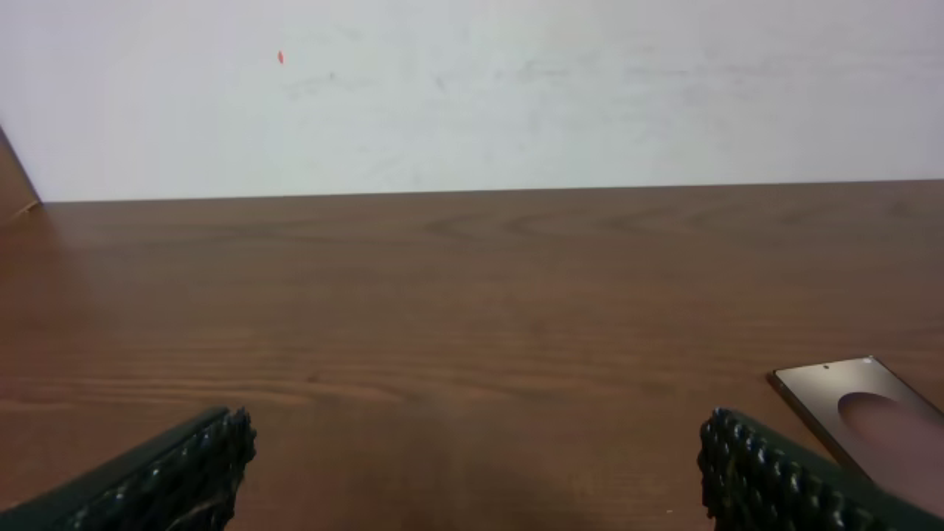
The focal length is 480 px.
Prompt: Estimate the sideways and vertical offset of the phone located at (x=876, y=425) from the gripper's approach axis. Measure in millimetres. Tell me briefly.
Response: Shift 238 mm to the right and 136 mm down.

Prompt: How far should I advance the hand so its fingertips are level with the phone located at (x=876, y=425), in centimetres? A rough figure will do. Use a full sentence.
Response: The forward offset of the phone located at (x=876, y=425) from the gripper's fingertips along the gripper's axis is 14 cm.

